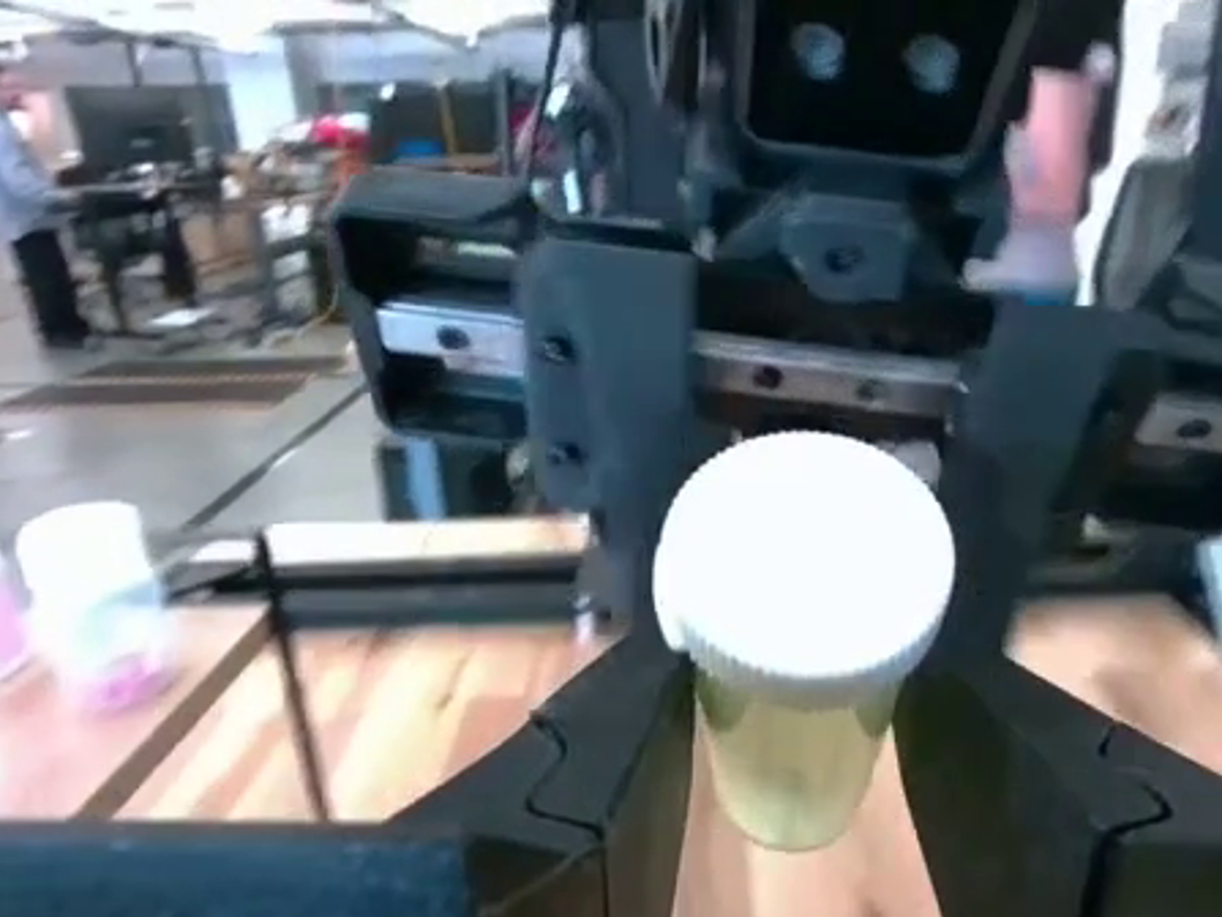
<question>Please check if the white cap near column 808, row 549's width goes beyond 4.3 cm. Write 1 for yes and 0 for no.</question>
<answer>0</answer>
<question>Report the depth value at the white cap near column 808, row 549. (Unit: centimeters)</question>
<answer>8.7 cm</answer>
